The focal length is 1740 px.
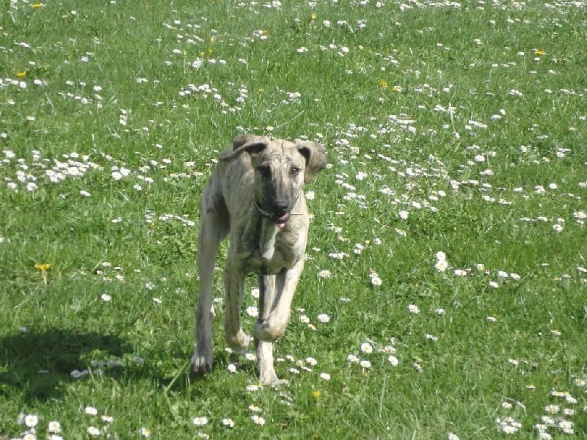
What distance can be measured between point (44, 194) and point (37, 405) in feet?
18.1

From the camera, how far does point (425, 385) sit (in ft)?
38.1

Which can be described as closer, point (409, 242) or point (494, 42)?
point (409, 242)

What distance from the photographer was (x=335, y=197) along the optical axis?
17.2 meters

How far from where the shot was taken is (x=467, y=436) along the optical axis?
1054cm

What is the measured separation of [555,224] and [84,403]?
25.6ft

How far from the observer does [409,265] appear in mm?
15039

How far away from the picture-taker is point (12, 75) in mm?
20250

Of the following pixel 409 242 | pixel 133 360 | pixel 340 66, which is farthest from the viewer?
pixel 340 66

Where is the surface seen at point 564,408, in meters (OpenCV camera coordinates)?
(1.75, 1.22, 11.27)

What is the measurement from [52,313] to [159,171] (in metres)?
5.13

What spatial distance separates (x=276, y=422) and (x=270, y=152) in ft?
5.46

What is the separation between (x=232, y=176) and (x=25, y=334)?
1768mm

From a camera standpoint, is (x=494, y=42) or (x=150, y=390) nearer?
(x=150, y=390)

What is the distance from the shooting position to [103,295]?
41.5 feet

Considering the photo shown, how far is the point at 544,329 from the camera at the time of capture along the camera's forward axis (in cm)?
1337

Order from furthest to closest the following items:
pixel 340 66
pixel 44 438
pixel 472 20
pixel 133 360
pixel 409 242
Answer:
pixel 472 20
pixel 340 66
pixel 409 242
pixel 133 360
pixel 44 438

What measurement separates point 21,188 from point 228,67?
7585 millimetres

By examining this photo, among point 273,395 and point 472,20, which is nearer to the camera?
point 273,395

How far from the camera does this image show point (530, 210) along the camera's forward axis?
17.6m

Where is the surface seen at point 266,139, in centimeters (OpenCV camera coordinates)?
(-17, -50, 1082)

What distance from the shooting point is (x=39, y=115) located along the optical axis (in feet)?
60.8

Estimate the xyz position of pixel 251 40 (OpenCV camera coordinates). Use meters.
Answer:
(-0.60, -2.57, 24.92)
